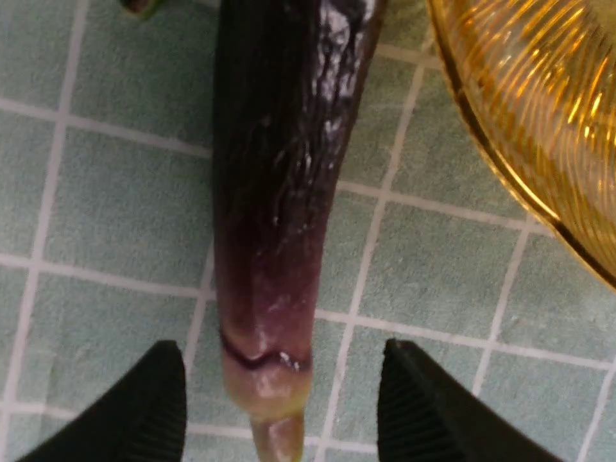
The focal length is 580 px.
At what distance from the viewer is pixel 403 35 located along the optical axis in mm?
173

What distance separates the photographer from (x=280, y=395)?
14.9 centimetres

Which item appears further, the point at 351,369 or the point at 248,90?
the point at 351,369

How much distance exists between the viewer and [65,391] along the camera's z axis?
0.161 metres

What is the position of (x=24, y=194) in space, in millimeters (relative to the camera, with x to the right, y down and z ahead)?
(-76, -10, 153)

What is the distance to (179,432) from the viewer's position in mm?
107

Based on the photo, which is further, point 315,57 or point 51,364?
point 51,364

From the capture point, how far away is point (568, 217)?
0.555ft

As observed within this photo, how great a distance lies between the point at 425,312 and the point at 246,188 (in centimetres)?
8.1

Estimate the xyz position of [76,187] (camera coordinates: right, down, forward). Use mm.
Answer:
(-63, -12, 156)

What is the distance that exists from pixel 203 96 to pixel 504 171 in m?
0.083

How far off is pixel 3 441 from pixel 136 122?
0.098 m

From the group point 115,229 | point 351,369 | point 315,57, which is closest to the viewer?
point 315,57

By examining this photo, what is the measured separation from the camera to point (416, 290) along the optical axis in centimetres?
18.6

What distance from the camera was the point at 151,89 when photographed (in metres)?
0.158

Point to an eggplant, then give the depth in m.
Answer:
(277, 193), 0.137 m

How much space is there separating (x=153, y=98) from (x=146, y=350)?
0.235 ft

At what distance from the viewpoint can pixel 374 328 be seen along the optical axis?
184 millimetres
